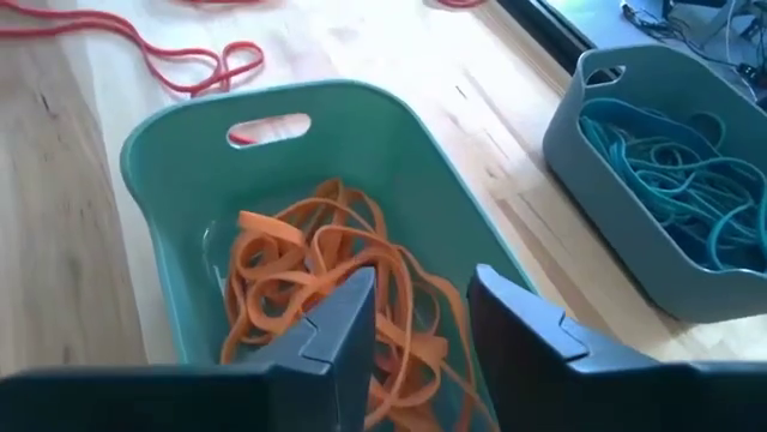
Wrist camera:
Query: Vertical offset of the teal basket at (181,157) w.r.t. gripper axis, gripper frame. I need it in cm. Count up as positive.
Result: +2.6
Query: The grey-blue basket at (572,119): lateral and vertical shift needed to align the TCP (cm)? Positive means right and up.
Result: (+8.7, +3.1)
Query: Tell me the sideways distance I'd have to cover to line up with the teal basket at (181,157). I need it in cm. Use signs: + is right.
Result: -8.7
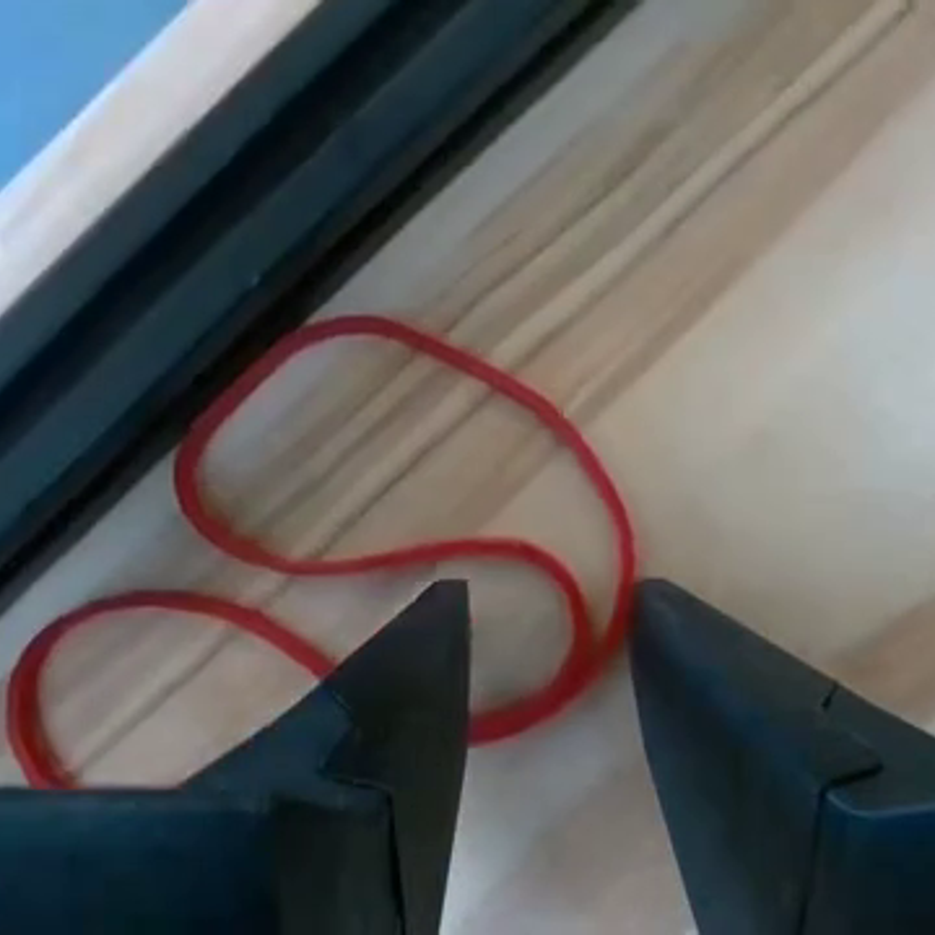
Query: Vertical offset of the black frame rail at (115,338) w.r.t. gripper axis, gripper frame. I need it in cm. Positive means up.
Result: +3.6
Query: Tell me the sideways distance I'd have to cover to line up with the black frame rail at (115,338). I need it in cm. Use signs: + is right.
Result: -5.4
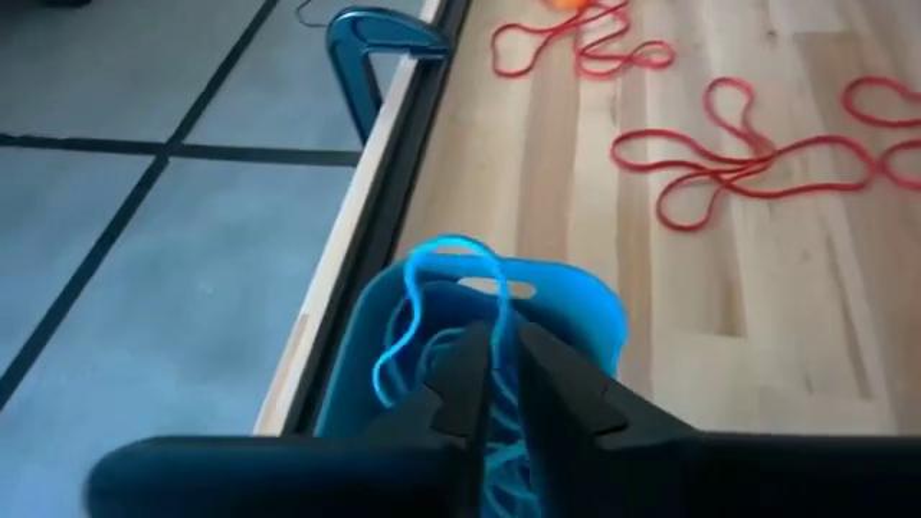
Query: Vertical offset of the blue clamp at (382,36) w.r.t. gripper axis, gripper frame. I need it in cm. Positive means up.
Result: +9.4
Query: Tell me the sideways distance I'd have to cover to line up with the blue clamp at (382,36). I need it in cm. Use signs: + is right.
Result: -7.0
